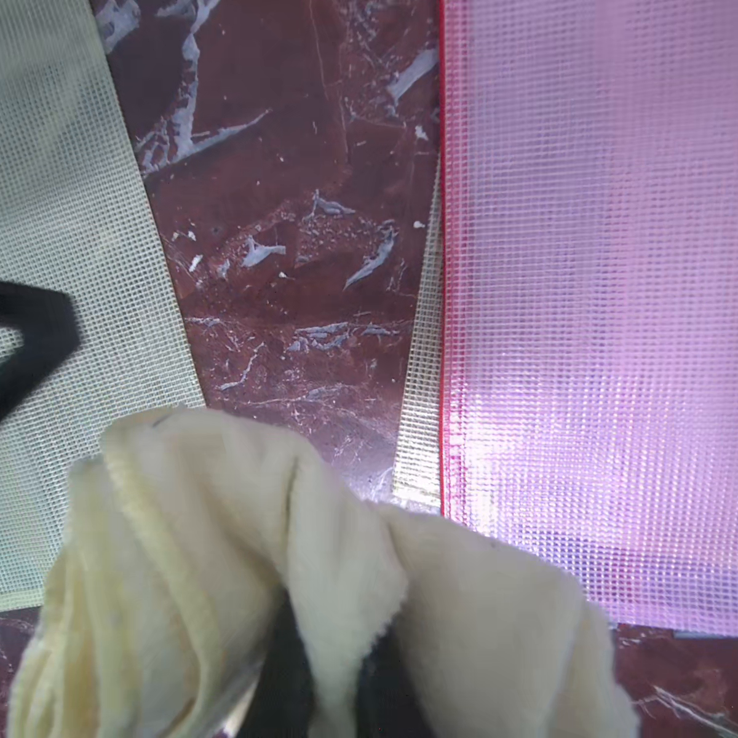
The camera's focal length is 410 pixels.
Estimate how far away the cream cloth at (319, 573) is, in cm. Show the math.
True size ≈ 11.1 cm
Opposite edges: (50, 573), (568, 573)
Size in pixels = 568 - 50 = 518 px
Depth = focal length * true size / size in pixels = 410 * 11.1 / 518 = 8.8 cm
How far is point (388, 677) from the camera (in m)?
0.07
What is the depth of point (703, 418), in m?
0.20
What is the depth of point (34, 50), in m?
0.24
